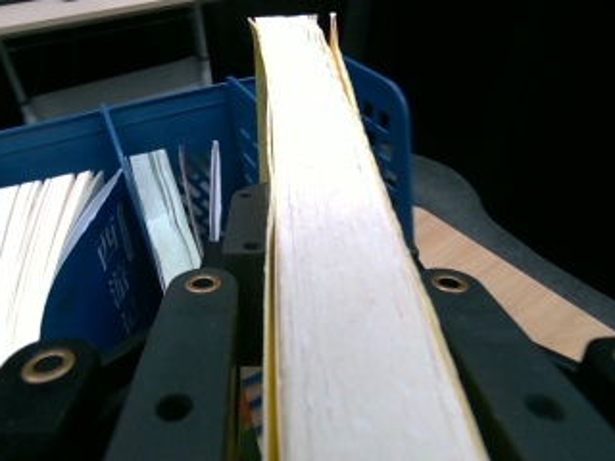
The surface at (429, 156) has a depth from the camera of 59.6in.
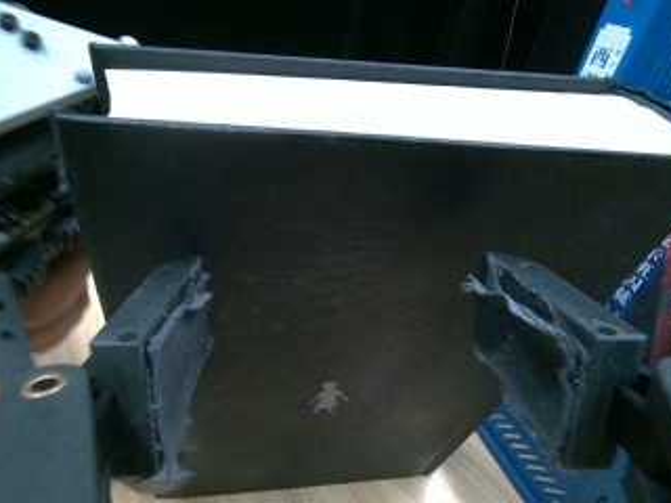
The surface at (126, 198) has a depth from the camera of 3.7in.
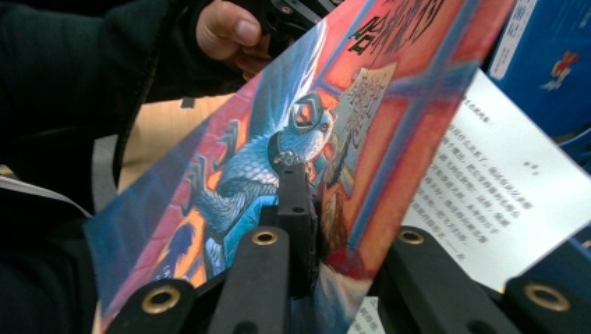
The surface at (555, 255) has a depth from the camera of 7.2in.
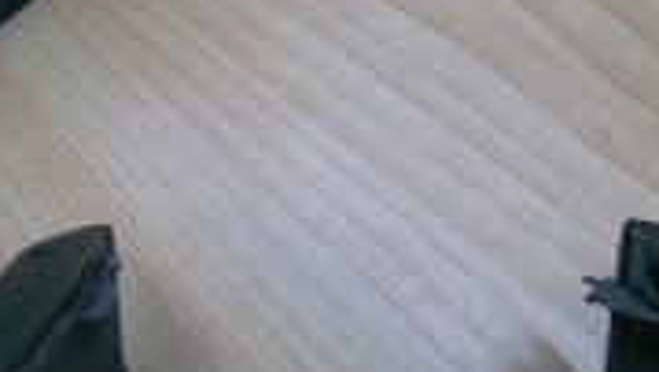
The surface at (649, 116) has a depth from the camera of 5.4in.
